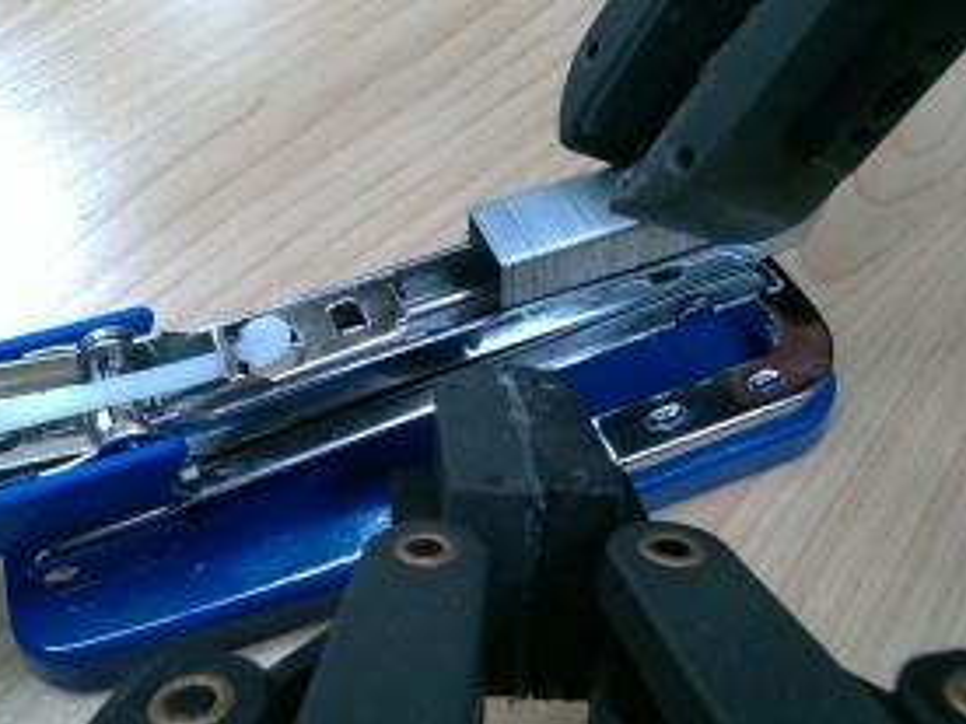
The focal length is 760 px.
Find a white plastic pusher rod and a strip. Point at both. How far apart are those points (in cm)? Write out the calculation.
White plastic pusher rod: at (33, 410), depth: about 9.4 cm
Strip: at (558, 246), depth: about 10.0 cm
Gap across the image: about 7.0 cm
Depth gap = 10.0 - 9.4 = 0.6 cm
Straight-line distance = sqrt(gap across the image^2 + depth gap^2) = sqrt(7.0^2 + 0.6^2) = 7.0 cm
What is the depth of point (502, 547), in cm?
7.0
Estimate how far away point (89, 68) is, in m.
0.194
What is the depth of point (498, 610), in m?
0.072
